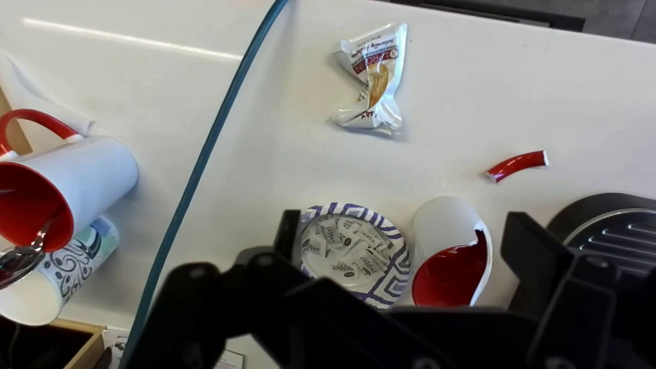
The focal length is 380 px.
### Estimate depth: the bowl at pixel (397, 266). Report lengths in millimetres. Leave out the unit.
406

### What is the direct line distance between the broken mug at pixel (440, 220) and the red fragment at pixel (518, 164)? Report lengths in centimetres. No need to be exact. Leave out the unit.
10

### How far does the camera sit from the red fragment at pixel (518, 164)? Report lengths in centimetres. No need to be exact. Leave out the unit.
37

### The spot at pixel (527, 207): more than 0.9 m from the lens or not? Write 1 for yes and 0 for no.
0

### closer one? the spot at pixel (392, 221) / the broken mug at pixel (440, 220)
broken mug at pixel (440, 220)

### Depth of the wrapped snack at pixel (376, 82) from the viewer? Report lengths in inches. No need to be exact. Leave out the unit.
14

